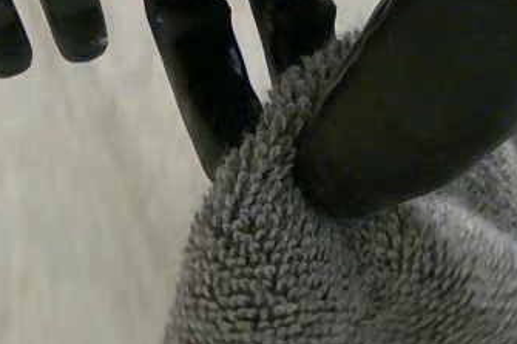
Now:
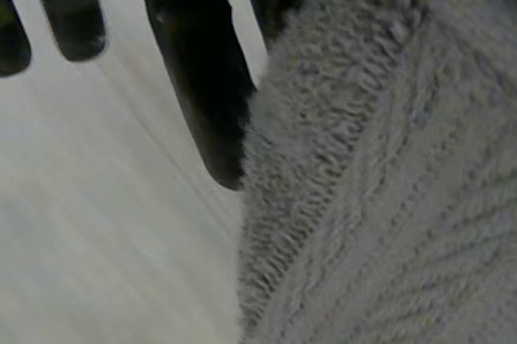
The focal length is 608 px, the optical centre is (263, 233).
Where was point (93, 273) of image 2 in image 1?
out of view
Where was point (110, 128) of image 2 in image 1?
[95, 265]
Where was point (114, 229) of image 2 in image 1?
out of view
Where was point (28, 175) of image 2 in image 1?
out of view
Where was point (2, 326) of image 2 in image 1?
out of view
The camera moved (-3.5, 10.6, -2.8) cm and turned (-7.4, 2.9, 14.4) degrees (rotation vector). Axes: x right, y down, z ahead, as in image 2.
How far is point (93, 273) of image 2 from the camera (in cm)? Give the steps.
In image 1: out of view, so can't triangulate
Depth ≈ 57.9 cm
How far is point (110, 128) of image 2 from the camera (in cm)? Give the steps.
In image 1: (95, 265)
Lens distortion: small
Without the rotation = (95, 265) rotated by (7.4, -2.9, -14.4) degrees = (66, 232)
Disparity in y = 232 - 128 = 104 px
Pixels from centre = 232 - 233 = -1 px
Depth = (focal length × move down - pixels from centre × move ahead) / disparity = (608 × 10.6 - (-1) × (-2.8)) / 104 = (6444.8 - 2.8) / 104 = 6442 / 104 = 61.9 cm
